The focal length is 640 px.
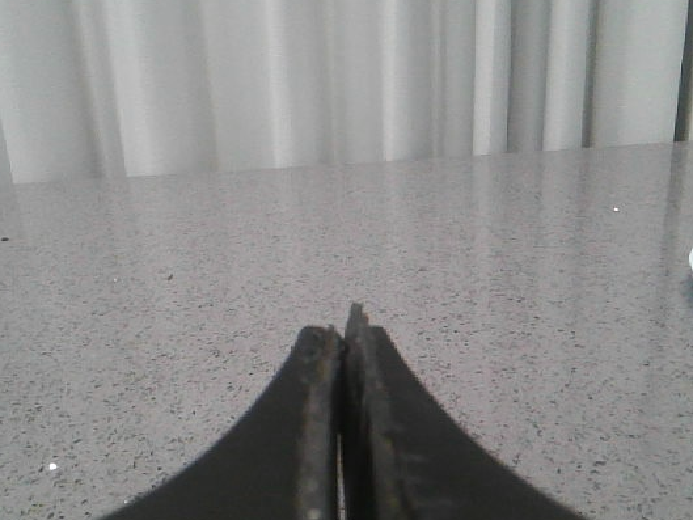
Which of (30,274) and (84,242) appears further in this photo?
(84,242)

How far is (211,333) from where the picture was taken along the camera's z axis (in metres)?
0.371

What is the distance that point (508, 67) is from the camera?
0.739m

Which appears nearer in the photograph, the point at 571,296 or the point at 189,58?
the point at 571,296

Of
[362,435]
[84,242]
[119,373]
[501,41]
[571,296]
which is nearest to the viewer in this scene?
[362,435]

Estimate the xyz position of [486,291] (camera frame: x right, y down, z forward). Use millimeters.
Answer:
(88, 20, 404)

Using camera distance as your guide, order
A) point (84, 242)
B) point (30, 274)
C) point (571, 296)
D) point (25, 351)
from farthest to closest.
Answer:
point (84, 242), point (30, 274), point (571, 296), point (25, 351)

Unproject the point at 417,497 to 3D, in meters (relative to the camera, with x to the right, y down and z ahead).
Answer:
(0.007, 0.024, 0.067)

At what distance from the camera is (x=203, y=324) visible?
382 mm

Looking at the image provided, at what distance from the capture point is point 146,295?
16.71 inches

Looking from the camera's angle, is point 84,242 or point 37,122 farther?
point 37,122

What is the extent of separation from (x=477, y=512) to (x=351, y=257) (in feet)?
1.332

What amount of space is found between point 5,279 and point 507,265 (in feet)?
1.163

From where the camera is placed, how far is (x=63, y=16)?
70.0 cm

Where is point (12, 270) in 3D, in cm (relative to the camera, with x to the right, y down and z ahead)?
(-24.8, 0.7, 48.1)

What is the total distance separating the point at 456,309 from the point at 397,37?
1.399 ft

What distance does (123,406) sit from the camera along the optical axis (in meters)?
0.306

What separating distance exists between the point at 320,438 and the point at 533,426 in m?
0.219

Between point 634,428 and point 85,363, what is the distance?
268mm

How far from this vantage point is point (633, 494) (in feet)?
0.783

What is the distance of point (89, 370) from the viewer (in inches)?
13.33

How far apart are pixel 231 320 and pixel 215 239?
15.5cm

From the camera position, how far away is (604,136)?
79.2 centimetres
